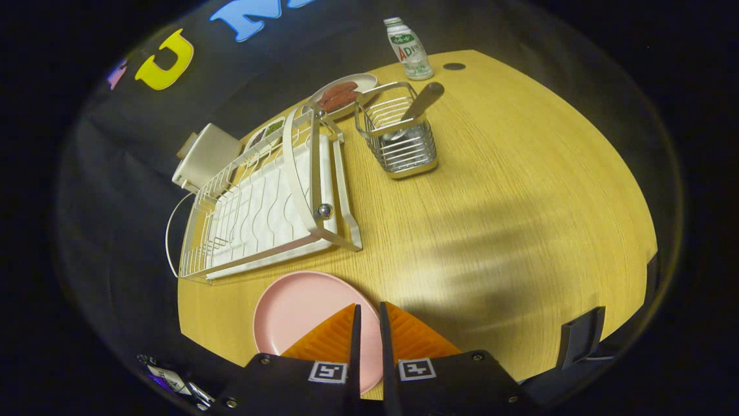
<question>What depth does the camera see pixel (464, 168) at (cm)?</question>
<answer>That's 23.7 cm.</answer>
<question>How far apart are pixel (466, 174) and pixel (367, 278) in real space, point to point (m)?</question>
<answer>0.179 m</answer>
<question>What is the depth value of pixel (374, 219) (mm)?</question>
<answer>259 mm, roughly.</answer>
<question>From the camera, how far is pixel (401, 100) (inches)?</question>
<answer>The camera is 14.2 in from pixel (401, 100).</answer>
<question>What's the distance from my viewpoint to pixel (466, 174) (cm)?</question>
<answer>Pixel (466, 174) sits about 23.2 cm away.</answer>
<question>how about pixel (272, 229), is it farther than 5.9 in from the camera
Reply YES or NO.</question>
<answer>YES.</answer>
